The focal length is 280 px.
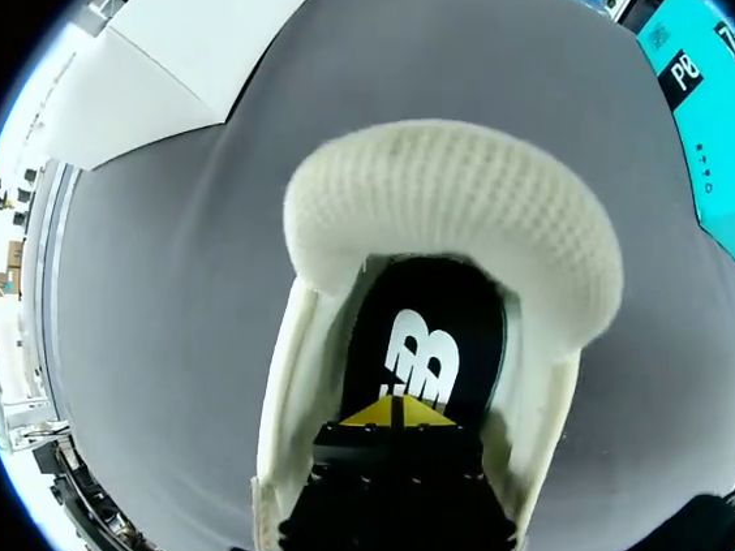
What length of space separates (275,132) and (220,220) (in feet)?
0.22

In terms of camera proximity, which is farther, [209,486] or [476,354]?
[209,486]

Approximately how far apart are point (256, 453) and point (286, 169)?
0.18 meters

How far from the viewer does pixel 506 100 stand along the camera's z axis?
0.13 metres

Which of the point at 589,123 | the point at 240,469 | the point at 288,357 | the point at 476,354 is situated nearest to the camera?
the point at 288,357

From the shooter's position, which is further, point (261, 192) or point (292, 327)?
point (261, 192)

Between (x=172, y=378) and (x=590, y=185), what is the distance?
0.32 meters

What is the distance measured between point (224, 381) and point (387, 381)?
0.375ft

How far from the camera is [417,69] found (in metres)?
0.14

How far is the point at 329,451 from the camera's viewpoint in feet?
0.22

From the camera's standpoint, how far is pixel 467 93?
0.14 metres

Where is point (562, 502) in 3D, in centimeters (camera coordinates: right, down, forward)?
(13.0, 15.6, 10.2)

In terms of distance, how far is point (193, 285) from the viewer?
0.531 feet

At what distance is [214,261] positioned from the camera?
0.16 m

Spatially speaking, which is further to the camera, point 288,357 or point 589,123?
point 589,123

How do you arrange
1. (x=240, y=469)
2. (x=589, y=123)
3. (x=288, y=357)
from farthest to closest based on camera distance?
(x=240, y=469) > (x=589, y=123) > (x=288, y=357)

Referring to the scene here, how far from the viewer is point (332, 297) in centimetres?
8.3

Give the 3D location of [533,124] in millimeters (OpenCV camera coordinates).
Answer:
(98, -97, 127)

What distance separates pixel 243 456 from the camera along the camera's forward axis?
14.7 cm

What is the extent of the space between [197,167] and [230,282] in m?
0.10

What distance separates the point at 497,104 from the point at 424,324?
5.59 inches

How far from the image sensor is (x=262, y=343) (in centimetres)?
14.8

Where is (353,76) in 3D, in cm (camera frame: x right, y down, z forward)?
(-1.4, -13.7, 15.2)
